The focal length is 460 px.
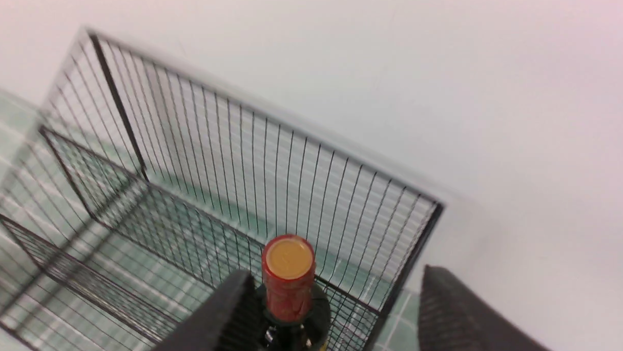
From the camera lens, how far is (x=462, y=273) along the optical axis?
1.637 ft

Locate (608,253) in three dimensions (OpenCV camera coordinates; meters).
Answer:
(0.241, 0.064, 0.377)

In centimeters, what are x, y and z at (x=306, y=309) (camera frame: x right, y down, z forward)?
(-0.3, 9.0, 31.3)

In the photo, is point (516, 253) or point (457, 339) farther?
point (516, 253)

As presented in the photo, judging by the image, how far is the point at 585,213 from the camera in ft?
1.16

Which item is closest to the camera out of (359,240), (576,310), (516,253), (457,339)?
(457,339)

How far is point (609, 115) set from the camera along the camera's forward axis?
0.28 m

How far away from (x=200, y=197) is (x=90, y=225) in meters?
0.14

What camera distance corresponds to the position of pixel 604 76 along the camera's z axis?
0.870 ft

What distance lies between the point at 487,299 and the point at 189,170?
388 millimetres

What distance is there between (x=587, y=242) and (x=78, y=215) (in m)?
0.56

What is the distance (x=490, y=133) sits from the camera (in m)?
0.34

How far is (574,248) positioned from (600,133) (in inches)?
5.36

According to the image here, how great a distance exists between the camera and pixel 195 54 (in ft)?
1.39

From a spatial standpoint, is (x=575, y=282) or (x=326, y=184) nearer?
(x=575, y=282)

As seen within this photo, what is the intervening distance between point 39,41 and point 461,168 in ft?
1.60

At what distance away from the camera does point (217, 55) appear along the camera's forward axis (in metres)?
0.41

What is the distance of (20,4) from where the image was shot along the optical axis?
496mm

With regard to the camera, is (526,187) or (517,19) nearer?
(517,19)

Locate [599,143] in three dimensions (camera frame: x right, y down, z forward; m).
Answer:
(0.187, -0.020, 0.302)

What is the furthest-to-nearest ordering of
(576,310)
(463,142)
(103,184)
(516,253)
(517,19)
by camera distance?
(103,184) > (516,253) > (463,142) > (517,19) > (576,310)

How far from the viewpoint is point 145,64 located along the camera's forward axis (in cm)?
46.6

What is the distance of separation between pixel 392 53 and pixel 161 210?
397mm
